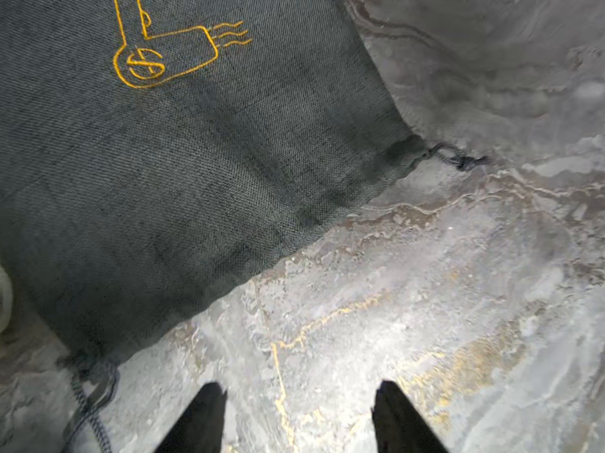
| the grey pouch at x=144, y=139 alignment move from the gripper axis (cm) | left: 7.9 / up: 4.5 |
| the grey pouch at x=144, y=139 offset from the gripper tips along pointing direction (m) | 0.101 |
